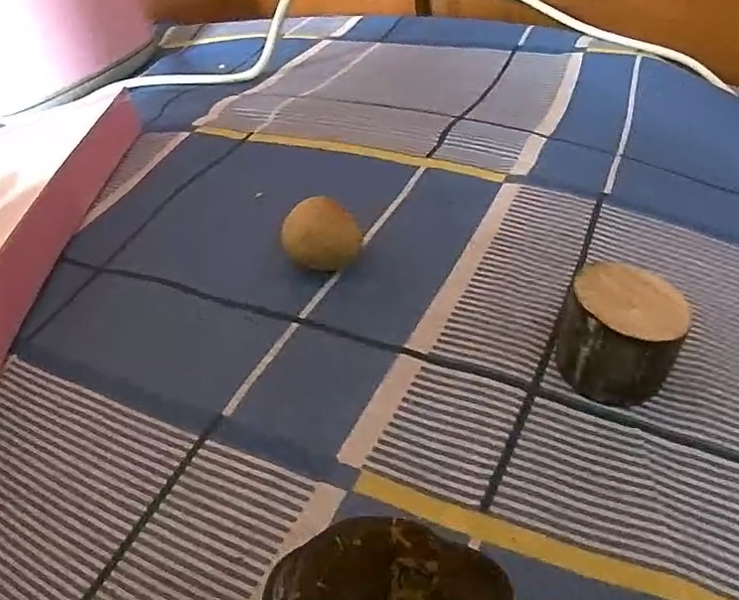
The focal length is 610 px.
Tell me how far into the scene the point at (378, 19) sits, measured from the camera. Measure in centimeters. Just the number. 42.5
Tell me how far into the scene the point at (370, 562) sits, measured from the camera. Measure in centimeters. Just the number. 10.0
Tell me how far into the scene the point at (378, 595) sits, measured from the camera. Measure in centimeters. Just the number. 9.6
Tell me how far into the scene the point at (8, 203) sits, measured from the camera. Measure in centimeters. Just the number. 29.0
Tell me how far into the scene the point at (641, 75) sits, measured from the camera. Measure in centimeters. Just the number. 30.1
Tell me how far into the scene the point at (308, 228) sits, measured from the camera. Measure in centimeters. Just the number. 19.8
